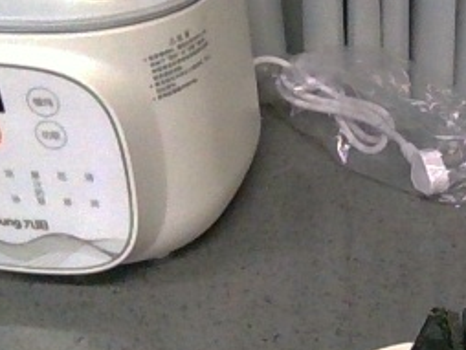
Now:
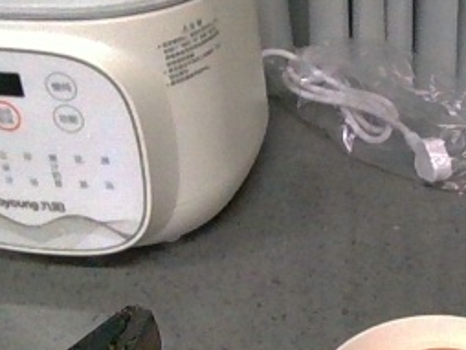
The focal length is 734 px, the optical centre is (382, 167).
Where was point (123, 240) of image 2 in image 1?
[109, 259]
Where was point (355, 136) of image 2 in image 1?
[349, 146]
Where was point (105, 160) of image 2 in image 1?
[89, 177]
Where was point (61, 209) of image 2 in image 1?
[44, 227]
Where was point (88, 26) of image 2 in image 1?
[72, 39]
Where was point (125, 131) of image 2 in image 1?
[110, 146]
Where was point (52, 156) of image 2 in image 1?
[34, 173]
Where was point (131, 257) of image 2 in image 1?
[117, 275]
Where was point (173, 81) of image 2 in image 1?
[160, 95]
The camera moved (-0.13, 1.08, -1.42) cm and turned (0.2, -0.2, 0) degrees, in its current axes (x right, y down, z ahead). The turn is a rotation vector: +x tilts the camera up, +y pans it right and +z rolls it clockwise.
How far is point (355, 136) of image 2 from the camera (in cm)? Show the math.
Same point in image 1: (349, 146)
Lens distortion: small
Corrected for the turn = (349, 146) rotated by (-0.2, 0.2, 0) degrees = (352, 149)
Shift in y = 149 − 136 = 13 px
Pixels from centre = 149 − 167 = -18 px
Depth = (focal length × move down − pixels from centre × move ahead) ÷ shift = (734 × 1.08 − (-18) × (-1.42)) ÷ 13 = (792.72 − 25.56) ÷ 13 = 767.16 ÷ 13 = 59.0 cm
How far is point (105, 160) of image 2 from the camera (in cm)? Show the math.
Same point in image 1: (89, 177)
Lens distortion: small
Corrected for the turn = (89, 177) rotated by (-0.2, 0.2, 0) degrees = (92, 180)
Shift in y = 180 − 160 = 20 px
Pixels from centre = 180 − 167 = 13 px
Depth = (focal length × move down − pixels from centre × move ahead) ÷ shift = (734 × 1.08 − 13 × (-1.42)) ÷ 20 = (792.72 − (-18.46)) ÷ 20 = 811.18 ÷ 20 = 40.6 cm
